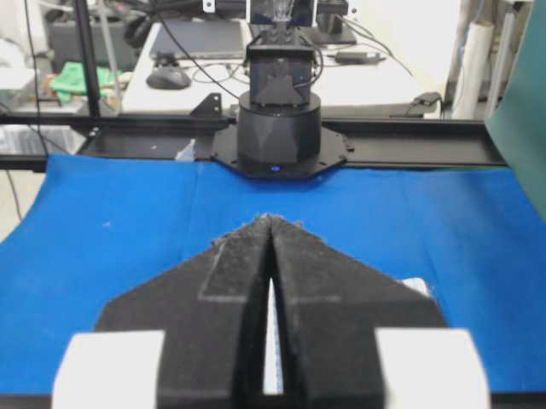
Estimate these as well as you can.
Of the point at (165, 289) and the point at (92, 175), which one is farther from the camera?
The point at (92, 175)
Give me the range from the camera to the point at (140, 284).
0.095 m
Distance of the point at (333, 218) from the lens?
0.726 m
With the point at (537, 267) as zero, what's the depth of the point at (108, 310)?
-0.562 m
